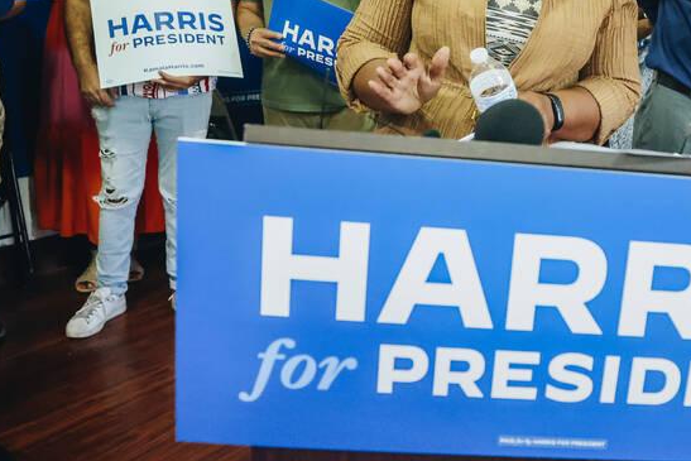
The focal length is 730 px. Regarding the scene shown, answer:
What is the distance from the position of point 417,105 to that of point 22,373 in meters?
2.11

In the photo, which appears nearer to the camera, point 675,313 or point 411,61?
point 675,313

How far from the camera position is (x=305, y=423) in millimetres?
826

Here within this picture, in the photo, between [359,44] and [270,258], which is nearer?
[270,258]

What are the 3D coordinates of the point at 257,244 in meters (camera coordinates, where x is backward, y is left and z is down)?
(-0.77, 0.08, 0.01)

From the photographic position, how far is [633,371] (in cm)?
77

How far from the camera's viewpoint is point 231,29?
9.03 feet

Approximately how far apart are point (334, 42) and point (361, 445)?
190 cm

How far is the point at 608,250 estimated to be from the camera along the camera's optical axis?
73 centimetres

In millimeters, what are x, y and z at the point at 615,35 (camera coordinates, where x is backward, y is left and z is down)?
(-1436, -574, -412)

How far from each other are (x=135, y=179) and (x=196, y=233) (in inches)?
91.1

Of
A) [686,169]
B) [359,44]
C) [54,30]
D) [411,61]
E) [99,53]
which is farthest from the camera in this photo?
[54,30]

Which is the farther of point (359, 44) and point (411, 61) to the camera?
point (359, 44)

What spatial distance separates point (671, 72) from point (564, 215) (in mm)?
1355

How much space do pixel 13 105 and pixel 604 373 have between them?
10.1 ft

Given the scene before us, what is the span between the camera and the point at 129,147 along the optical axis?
2946 millimetres

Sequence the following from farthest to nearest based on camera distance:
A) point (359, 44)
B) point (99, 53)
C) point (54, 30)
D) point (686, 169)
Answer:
1. point (54, 30)
2. point (99, 53)
3. point (359, 44)
4. point (686, 169)

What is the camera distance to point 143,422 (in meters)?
2.46

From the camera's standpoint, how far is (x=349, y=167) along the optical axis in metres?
0.73

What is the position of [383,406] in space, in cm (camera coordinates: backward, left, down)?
(-81, -5, 18)

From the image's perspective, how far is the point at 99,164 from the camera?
136 inches

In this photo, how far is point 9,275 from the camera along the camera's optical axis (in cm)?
347

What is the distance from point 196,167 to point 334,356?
0.80ft
